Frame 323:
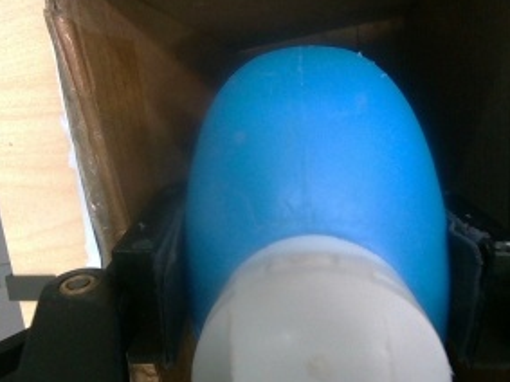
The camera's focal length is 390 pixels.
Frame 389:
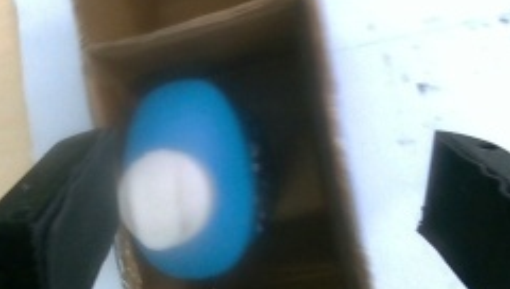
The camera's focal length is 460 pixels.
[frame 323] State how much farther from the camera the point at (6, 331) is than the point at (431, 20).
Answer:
About 38.9 inches
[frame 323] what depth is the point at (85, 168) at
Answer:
About 3.7 inches
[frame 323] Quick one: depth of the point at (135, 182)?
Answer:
About 3.4 inches
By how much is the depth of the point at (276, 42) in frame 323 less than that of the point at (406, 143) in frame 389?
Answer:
4.9 inches
